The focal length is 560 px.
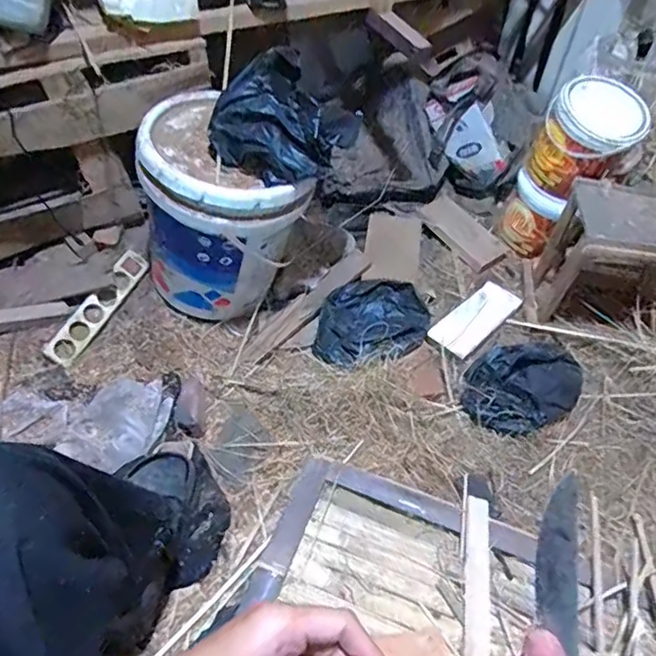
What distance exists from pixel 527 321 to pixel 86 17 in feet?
3.37

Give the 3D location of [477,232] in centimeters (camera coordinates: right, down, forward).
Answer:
(37.0, -23.6, 139.0)

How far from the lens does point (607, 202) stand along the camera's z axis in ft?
3.47

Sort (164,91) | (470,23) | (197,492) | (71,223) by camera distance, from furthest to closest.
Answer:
(470,23) → (71,223) → (164,91) → (197,492)

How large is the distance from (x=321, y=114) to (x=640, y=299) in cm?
72.6

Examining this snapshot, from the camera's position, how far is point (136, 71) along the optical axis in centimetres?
96.5

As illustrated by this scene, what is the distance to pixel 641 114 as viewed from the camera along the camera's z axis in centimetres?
110.2

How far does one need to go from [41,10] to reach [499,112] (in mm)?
1030

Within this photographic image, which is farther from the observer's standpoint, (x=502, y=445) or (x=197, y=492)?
(x=502, y=445)

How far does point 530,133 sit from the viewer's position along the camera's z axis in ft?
4.81

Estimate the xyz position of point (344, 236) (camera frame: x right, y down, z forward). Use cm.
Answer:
(3.7, -21.1, 129.2)

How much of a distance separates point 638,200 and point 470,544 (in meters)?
0.85

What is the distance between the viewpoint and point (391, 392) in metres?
1.01

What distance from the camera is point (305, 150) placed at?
2.996 ft

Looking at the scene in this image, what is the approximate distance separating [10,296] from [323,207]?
0.70 m

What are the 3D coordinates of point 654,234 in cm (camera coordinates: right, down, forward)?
(59.3, -17.0, 102.2)

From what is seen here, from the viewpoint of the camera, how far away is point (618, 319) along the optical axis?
1215mm

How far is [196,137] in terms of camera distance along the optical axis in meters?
0.99

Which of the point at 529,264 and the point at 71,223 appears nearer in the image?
the point at 71,223

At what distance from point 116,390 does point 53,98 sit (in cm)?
50.1

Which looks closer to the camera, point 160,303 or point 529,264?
point 160,303

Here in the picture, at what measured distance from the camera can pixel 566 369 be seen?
1.05m

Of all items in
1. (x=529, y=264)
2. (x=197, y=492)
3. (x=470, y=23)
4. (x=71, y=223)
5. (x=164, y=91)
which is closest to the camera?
(x=197, y=492)
